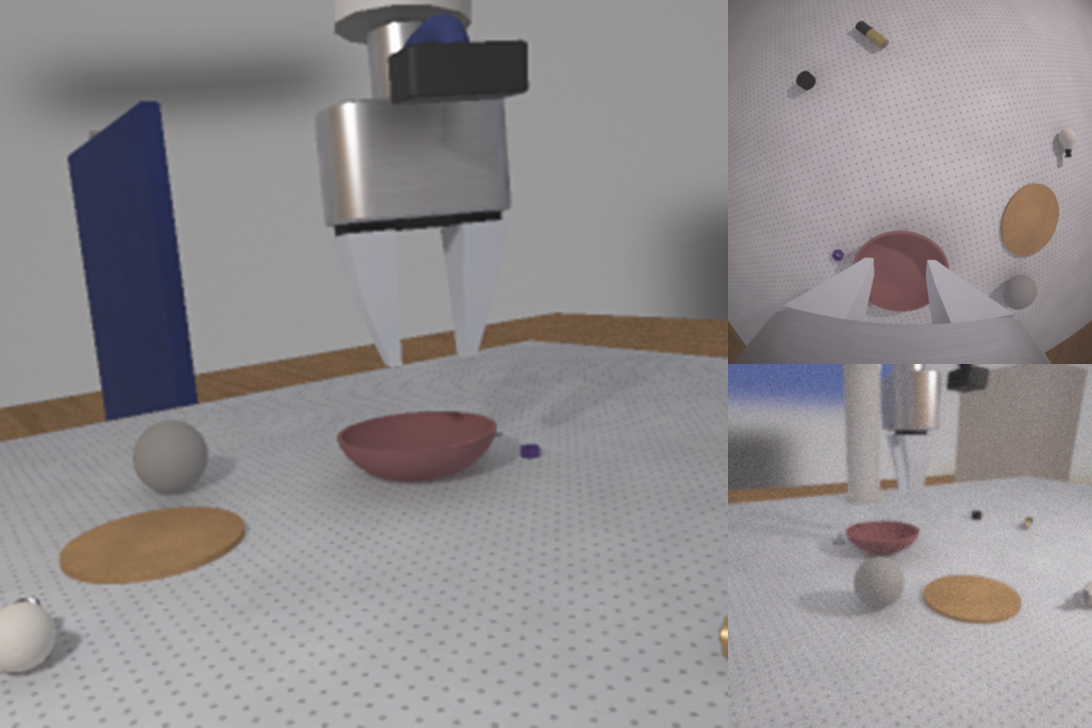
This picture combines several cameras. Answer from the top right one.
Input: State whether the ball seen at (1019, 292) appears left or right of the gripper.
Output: Right
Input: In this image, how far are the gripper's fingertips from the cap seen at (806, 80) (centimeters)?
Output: Approximately 21.8cm
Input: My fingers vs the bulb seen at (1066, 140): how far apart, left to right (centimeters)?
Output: 21.3cm to the right
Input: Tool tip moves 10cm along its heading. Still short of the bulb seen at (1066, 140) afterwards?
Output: No
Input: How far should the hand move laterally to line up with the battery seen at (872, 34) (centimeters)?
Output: 3.4cm to the left
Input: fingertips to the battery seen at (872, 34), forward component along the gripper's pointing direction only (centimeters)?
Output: Approximately 6.9cm
